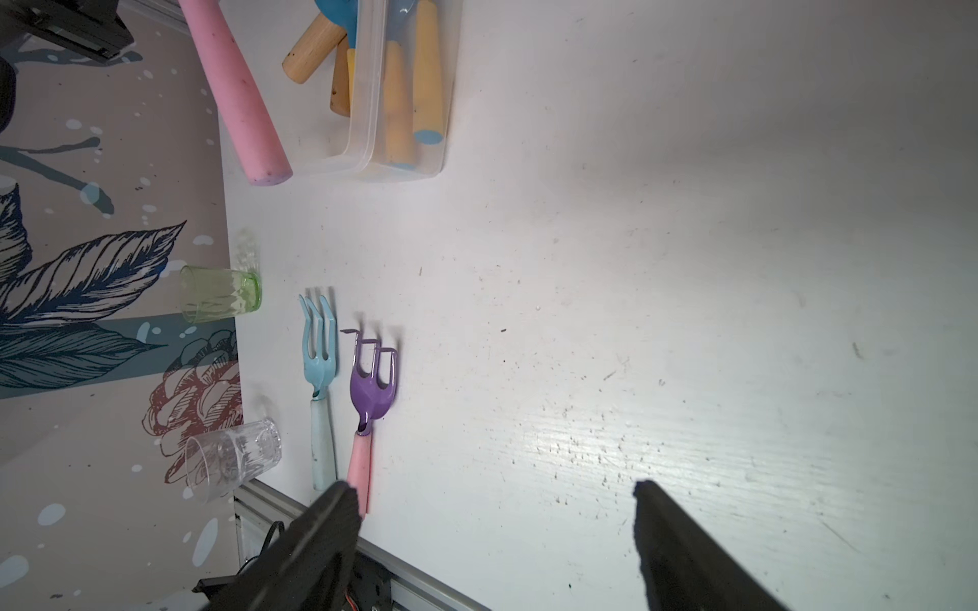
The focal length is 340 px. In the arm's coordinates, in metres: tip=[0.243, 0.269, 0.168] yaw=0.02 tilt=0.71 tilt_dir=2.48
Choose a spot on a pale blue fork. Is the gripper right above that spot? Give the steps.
Pale blue fork: at (317, 363)
Spot straight below the gripper: (625, 376)
Offset right in the picture ≈ -0.353 m
Offset up in the picture ≈ -0.032 m (measured parallel to the ground, though from here the point appears above the landing spot)
Picture right, in the arm's axes = (cos(yaw), sin(yaw)) = (cos(0.02), sin(0.02)) = (1.000, 0.020)
Picture up, in the arm's axes = (-sin(yaw), cos(yaw)) = (-0.020, 1.000)
Move = offset right × picture right + offset up × picture up = -0.353 × (1.000, 0.020) + (-0.032) × (-0.020, 1.000) = (-0.352, -0.039) m
Target = tip + move = (0.243, 0.269) + (-0.352, -0.039) = (-0.109, 0.230) m
Distance to move = √((-0.352)² + (-0.039)²) = 0.354 m
Lined up (within 0.02 m)? 0.354 ≥ 0.02, so no
